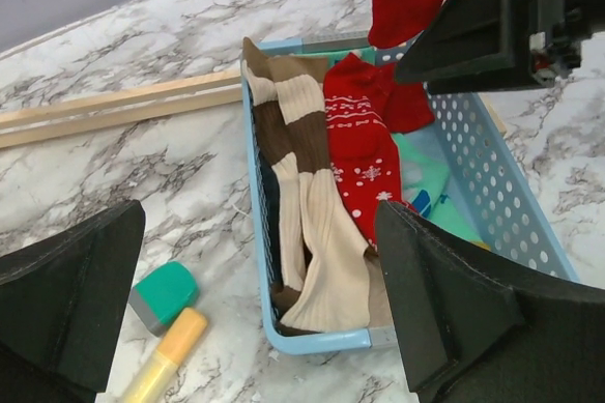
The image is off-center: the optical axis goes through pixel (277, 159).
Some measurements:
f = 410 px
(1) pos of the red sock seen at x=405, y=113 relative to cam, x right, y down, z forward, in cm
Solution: [14.0, -5.0, 44.2]
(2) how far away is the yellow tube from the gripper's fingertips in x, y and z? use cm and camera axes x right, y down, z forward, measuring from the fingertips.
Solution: [-9.1, 15.2, 15.4]
